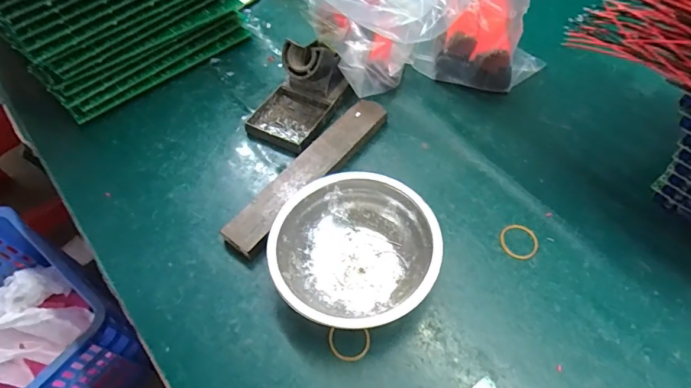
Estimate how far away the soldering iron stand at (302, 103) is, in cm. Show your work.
Opposite edges: (326, 45), (277, 147)
True size ≈ 11.5 cm
Size in pixels = √((326 − 277)² + (147 − 45)²) = 113 px
Focal length ≈ 420 px
Distance = focal length × true size ÷ size in pixels = 420 × 11.5 ÷ 113 = 42.7 cm
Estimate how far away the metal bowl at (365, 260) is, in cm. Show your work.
Opposite edges: (266, 250), (443, 250)
True size ≈ 14.0 cm
Size in pixels = 443 − 266 = 177 px
Distance = focal length × true size ÷ size in pixels = 420 × 14.0 ÷ 177 = 33.2 cm
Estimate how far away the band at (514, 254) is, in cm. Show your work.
Opposite edges: (499, 242), (539, 242)
True size ≈ 3.3 cm
Size in pixels = 539 − 499 = 40 px
Distance = focal length × true size ÷ size in pixels = 420 × 3.3 ÷ 40 = 34.6 cm
